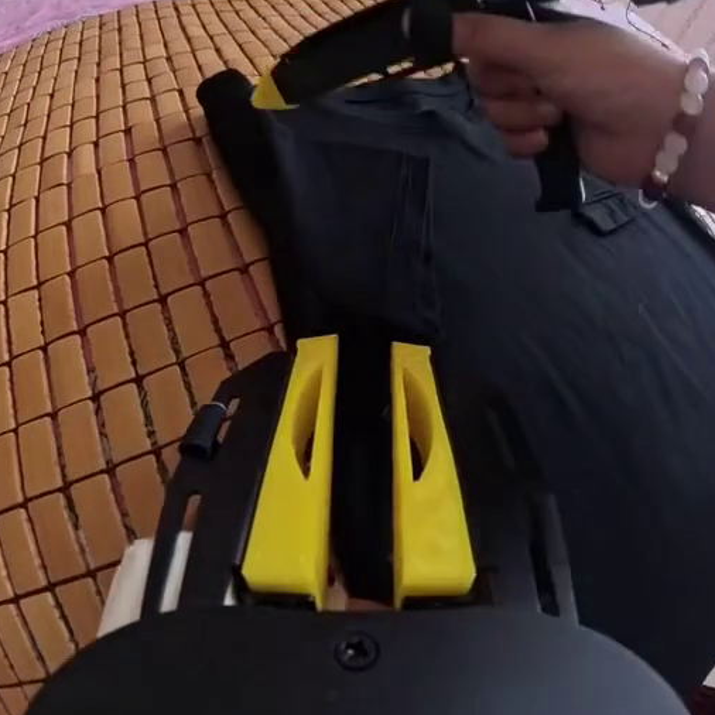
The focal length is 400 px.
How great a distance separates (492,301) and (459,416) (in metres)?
0.146

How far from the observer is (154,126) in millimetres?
241

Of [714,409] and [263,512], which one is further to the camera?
[714,409]

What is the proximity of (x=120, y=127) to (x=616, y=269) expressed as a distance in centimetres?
38.4

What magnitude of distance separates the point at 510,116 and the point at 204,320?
0.578 feet

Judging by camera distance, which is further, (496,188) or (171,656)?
(496,188)

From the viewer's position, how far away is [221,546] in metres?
0.065

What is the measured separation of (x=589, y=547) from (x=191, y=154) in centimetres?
33.6

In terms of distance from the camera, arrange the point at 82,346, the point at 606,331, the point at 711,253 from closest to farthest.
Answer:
the point at 82,346
the point at 606,331
the point at 711,253

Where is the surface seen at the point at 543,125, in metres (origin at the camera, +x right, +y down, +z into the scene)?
(0.085, -0.106, 0.151)

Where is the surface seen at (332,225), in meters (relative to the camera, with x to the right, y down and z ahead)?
(-0.014, -0.075, 0.219)

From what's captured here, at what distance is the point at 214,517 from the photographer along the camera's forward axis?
0.230 feet

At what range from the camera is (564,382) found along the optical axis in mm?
206

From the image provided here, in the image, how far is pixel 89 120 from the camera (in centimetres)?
23.9

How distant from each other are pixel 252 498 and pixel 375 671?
40mm

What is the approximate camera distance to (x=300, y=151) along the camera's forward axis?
24.0cm

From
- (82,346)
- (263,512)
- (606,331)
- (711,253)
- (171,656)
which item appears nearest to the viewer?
(171,656)

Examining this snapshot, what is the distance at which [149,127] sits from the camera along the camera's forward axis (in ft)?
0.788

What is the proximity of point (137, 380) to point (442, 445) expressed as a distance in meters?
0.153

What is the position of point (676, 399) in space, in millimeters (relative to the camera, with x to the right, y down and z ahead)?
(213, 30, 215)

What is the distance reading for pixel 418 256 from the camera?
22.2 cm

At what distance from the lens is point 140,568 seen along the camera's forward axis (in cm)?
6.5
